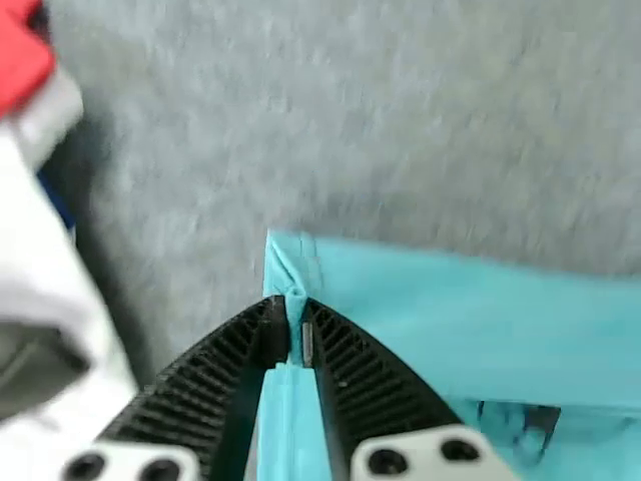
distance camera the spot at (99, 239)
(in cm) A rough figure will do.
24cm
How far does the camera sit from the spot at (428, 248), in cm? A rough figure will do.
24cm
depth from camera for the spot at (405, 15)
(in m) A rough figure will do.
0.24m
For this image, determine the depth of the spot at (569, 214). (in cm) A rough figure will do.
24cm
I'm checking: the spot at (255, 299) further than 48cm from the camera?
No
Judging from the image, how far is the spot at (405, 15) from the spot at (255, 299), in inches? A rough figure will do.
7in
